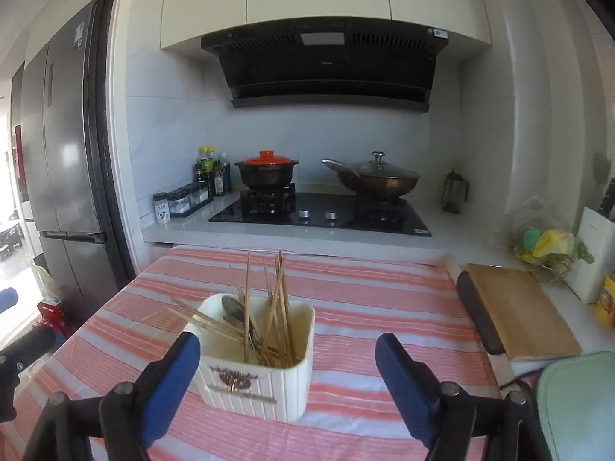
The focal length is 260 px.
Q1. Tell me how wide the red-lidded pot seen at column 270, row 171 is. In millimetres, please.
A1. About 204 mm, judging by the image.

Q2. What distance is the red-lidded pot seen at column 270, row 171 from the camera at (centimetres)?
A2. Around 92.6 cm.

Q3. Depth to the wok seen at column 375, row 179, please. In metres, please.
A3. About 0.786 m.

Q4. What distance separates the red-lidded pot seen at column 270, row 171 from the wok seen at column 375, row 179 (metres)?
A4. Somewhere around 0.378 m.

